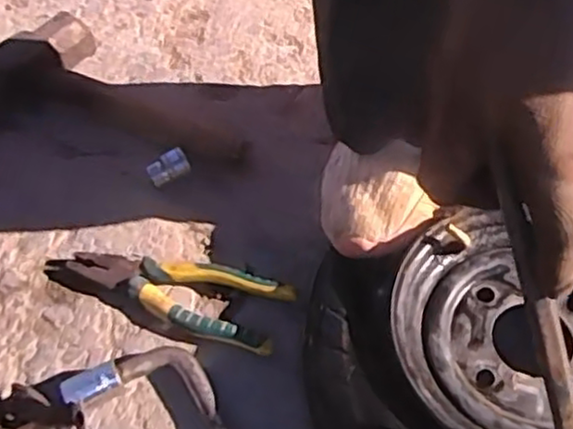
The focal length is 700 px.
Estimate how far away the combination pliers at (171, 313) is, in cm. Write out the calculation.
Edge pixels: (74, 254), (288, 302)
Real span parallel to the image plane ≈ 18.5 cm
Span in pixels = √((288 − 74)² + (302 − 254)²) = 219 px
Depth = focal length × real span / span in pixels = 700 × 18.5 / 219 = 59.1 cm
